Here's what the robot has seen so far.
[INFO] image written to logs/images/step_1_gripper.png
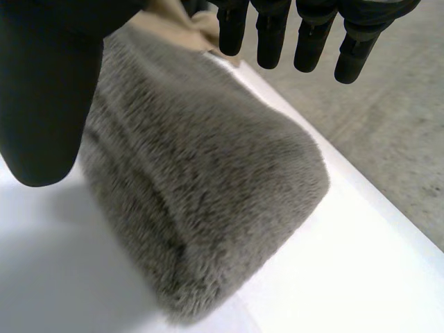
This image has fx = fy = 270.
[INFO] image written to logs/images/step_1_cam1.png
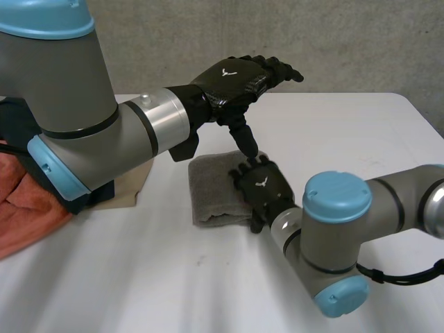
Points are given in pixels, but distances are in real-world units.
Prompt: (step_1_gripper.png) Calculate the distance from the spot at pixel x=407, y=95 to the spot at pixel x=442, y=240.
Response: about 11.3 inches

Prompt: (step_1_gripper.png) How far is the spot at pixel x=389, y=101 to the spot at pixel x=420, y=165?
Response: about 5.6 inches

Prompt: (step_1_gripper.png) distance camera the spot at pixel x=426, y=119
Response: about 20.7 inches

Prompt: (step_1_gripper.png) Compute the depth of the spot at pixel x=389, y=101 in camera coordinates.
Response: about 22.1 inches

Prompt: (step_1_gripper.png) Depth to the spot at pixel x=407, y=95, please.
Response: about 21.3 inches

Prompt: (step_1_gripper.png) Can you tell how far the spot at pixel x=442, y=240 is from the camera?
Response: about 20.5 inches

